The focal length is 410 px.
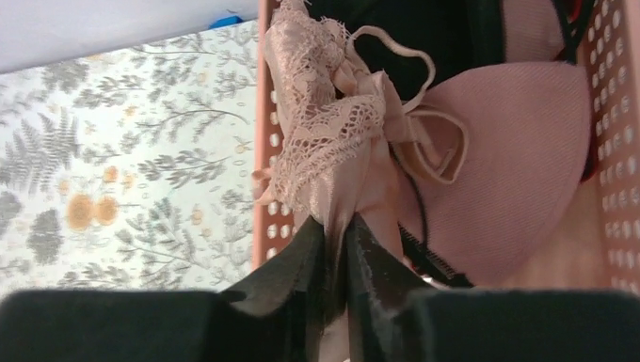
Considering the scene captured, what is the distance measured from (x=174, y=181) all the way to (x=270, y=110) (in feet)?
0.574

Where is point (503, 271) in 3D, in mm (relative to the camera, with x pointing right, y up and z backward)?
(110, -54, -240)

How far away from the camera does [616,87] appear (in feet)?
0.644

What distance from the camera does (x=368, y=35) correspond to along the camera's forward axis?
0.745ft

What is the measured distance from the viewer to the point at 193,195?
1.258 ft

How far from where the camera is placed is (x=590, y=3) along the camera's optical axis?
0.203 metres

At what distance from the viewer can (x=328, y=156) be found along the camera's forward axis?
0.127 metres

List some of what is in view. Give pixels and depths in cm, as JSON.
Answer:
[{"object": "pale pink lacy bra", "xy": [328, 127], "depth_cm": 13.2}, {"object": "pink slatted basket", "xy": [625, 176], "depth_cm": 19.3}]

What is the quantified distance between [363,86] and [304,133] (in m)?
0.032

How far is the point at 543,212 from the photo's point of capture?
223 mm

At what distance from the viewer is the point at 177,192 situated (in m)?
0.392

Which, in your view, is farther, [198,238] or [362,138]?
[198,238]

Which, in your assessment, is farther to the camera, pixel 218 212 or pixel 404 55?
pixel 218 212

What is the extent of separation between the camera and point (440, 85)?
8.99 inches

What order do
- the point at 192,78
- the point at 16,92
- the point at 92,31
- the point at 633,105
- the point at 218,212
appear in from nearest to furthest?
1. the point at 633,105
2. the point at 218,212
3. the point at 192,78
4. the point at 92,31
5. the point at 16,92

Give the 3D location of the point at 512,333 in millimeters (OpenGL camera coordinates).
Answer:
(15, -12, -31)

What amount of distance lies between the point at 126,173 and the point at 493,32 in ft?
1.199
